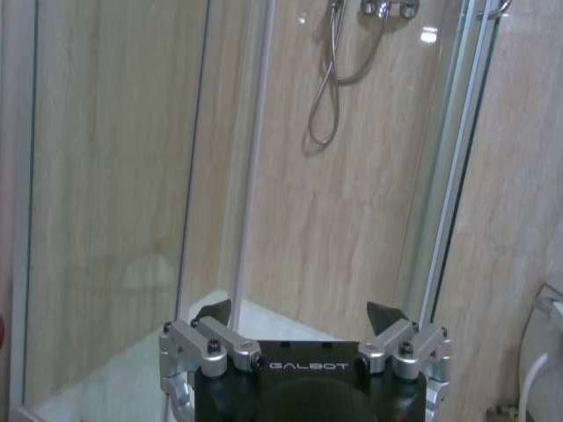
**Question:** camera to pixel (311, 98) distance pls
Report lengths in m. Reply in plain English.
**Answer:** Along the camera's viewing axis, pixel (311, 98) is 1.214 meters out.

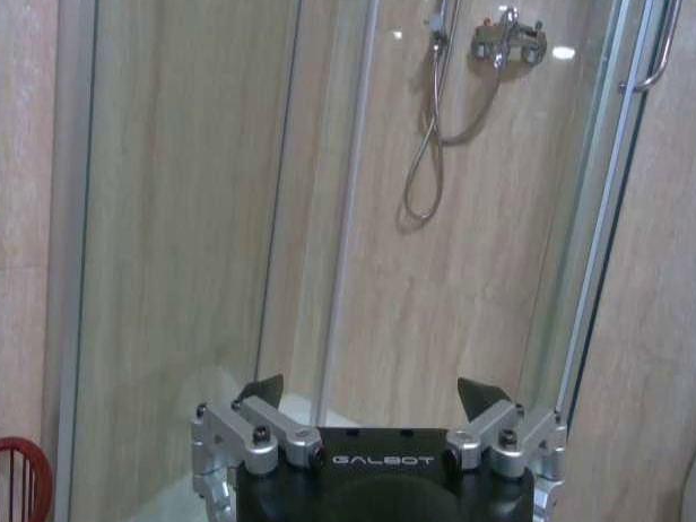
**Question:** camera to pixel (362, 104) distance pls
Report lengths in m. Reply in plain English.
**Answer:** Along the camera's viewing axis, pixel (362, 104) is 1.295 meters out.

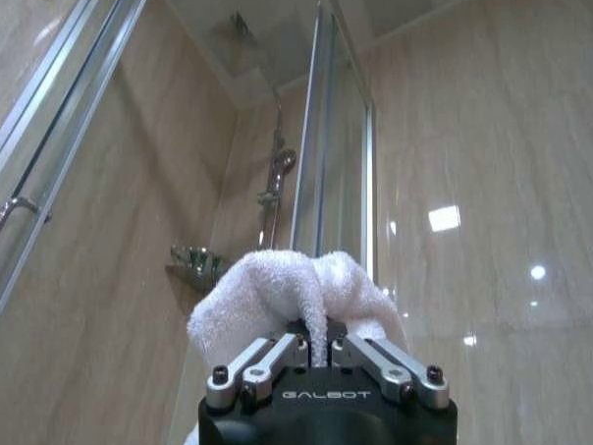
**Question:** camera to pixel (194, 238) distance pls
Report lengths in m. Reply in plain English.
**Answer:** Along the camera's viewing axis, pixel (194, 238) is 1.636 meters out.

